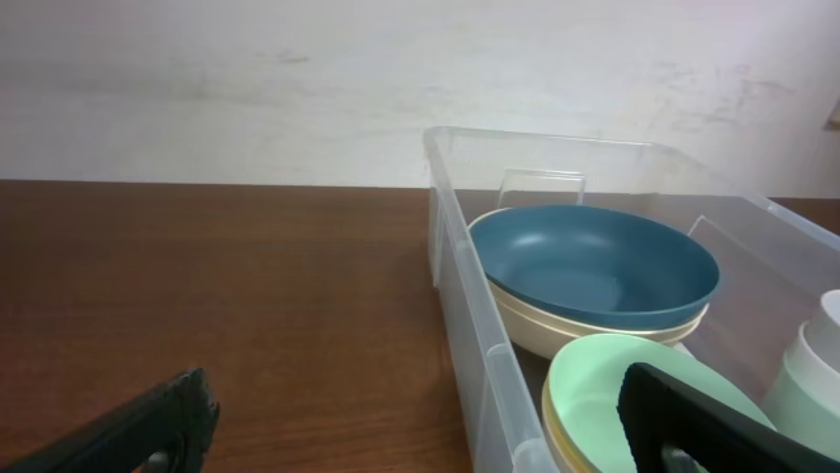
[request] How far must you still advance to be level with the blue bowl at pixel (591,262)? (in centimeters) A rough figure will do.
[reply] Something like 31 centimeters.
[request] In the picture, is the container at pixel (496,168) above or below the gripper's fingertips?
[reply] The container at pixel (496,168) appears above the gripper's fingertips in the picture.
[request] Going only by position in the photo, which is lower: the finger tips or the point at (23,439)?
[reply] The point at (23,439) is lower in the photo.
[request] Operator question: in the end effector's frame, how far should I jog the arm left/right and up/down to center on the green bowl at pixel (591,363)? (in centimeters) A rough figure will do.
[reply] The in-plane displacement from the gripper axis to the green bowl at pixel (591,363) amounts to 11 centimeters right and 12 centimeters down.
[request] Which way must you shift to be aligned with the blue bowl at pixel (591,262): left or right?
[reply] right
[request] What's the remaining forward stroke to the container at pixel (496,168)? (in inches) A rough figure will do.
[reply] Around 15 inches forward.
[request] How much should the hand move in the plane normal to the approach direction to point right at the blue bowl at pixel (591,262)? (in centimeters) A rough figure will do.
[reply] In the gripper's frame, pointing the fingers straight at the blue bowl at pixel (591,262) calls for a shift of 17 centimeters right and 14 centimeters down.
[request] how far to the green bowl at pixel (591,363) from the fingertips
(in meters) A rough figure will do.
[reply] The fingertips are 0.21 meters from the green bowl at pixel (591,363).
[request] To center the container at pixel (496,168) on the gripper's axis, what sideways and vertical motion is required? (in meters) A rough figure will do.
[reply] The in-plane displacement from the gripper axis to the container at pixel (496,168) amounts to 0.08 meters right and 0.07 meters down.
